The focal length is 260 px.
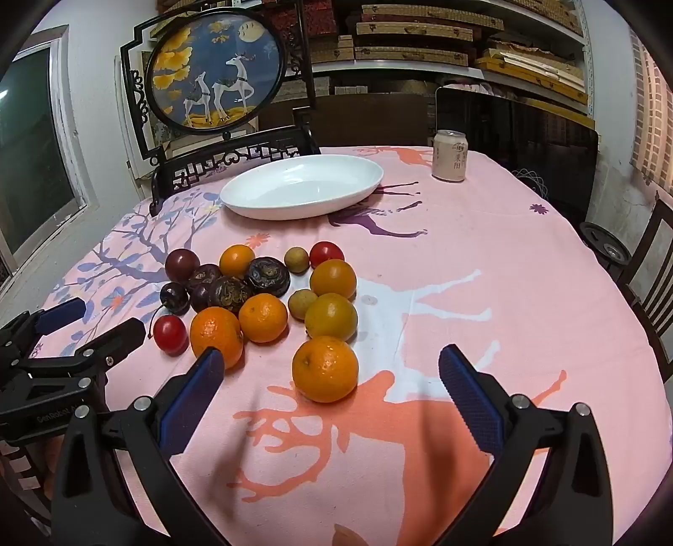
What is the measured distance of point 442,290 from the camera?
0.709ft

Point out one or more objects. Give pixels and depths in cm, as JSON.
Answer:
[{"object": "round worktop", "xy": [504, 261], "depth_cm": 23.5}, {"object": "pale can", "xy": [450, 155], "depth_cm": 38.4}, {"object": "glossy white oval dish", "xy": [361, 177], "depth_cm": 41.2}]

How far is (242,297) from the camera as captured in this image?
203mm

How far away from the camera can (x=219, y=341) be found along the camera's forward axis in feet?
0.51

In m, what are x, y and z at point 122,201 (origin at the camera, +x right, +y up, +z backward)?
(-1.161, 0.401, -1.032)

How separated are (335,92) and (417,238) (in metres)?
1.13

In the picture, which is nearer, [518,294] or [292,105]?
[518,294]

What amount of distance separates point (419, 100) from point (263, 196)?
98.5 centimetres

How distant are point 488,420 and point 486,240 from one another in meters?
0.26

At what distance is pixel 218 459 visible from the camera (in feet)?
0.39

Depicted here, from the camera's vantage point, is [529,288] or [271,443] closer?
[271,443]

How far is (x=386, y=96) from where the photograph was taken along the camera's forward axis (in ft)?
3.14

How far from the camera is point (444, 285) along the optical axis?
0.22m

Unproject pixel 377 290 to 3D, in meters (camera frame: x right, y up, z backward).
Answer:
(0.040, -0.014, -0.225)

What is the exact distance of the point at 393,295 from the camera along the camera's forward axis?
0.22m

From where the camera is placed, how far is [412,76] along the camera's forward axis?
934mm

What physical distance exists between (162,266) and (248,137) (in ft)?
1.15
